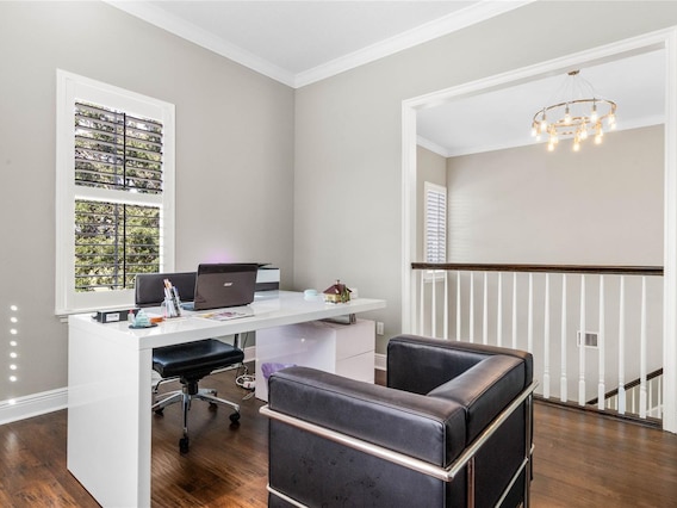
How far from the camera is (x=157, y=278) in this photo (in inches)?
102

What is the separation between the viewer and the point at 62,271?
9.29 feet

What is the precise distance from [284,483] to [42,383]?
91.9 inches

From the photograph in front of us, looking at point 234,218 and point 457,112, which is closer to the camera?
point 234,218

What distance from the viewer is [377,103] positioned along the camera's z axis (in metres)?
3.82

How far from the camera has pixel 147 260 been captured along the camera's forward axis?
10.8 ft

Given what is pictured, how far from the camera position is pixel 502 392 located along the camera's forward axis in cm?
129

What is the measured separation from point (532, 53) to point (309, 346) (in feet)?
8.78

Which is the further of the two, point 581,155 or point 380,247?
point 581,155

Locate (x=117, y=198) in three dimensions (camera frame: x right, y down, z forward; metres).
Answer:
(-1.67, -0.42, 3.09)

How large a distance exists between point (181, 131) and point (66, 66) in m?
0.88

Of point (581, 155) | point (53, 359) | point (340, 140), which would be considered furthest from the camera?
point (581, 155)

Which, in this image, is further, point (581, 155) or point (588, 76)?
point (581, 155)

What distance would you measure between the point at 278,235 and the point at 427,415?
3535 mm

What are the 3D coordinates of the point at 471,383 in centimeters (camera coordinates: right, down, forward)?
(41, 40, 122)

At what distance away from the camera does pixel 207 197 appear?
12.2ft

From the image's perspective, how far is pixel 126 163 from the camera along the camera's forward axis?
3.16m

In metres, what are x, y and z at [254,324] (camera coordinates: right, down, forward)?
(-0.41, 0.35, 2.00)

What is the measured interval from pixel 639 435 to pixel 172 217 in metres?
3.65

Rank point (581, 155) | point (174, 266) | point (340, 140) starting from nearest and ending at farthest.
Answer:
point (174, 266) < point (340, 140) < point (581, 155)

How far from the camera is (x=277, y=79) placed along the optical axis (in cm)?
430

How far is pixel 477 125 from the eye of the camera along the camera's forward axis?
514 centimetres

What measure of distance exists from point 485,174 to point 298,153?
9.93ft
